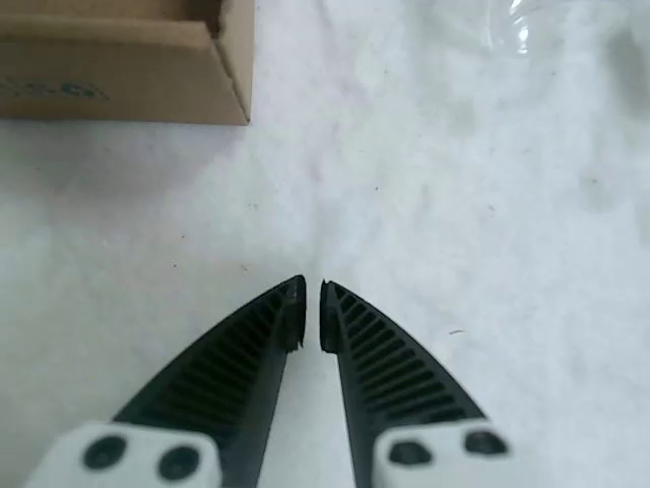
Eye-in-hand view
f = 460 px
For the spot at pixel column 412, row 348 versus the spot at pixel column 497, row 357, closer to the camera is the spot at pixel column 412, row 348.
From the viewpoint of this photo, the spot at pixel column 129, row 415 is 0.083 metres away.
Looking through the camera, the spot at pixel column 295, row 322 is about 0.125 metres away.
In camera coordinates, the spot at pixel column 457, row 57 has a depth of 0.159 metres.
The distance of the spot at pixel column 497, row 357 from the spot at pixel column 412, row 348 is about 0.062 metres.
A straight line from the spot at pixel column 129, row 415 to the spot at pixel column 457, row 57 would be 0.145 metres long.
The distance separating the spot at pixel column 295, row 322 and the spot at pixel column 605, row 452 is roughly 0.117 metres.
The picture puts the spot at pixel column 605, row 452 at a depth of 0.154 metres.
